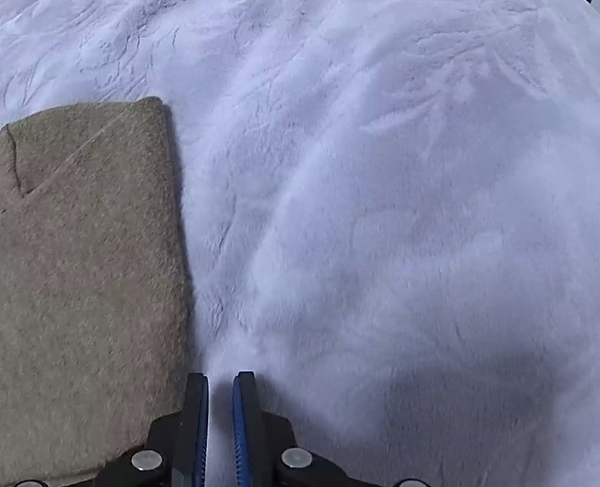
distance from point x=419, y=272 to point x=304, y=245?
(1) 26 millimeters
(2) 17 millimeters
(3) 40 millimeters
(3)

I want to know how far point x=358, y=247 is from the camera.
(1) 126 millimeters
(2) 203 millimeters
(1)

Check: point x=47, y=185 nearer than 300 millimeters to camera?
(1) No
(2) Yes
(2)

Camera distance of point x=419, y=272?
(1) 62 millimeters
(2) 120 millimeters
(2)

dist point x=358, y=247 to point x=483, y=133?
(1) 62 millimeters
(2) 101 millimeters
(1)

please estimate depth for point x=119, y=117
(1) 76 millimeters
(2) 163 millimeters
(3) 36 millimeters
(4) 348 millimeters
(2)

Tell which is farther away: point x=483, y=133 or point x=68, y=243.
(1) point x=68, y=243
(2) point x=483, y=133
(1)

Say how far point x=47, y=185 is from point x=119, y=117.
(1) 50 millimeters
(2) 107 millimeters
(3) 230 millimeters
(1)

